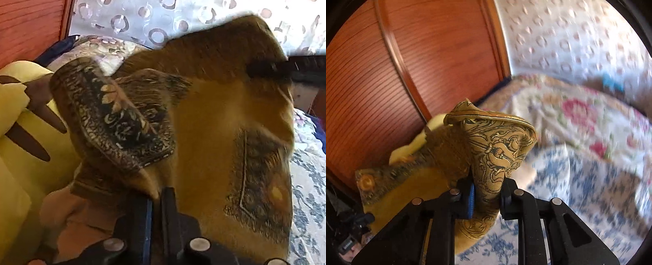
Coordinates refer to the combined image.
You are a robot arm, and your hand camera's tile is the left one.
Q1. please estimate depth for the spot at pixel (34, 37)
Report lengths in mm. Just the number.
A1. 772

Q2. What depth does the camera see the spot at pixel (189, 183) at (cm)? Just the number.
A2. 14.9

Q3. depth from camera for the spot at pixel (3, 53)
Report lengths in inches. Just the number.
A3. 24.1

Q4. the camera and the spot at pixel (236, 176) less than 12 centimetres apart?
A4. no

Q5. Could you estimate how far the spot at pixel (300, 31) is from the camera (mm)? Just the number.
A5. 1731

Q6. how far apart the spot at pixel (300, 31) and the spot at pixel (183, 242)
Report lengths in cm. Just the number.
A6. 218.8

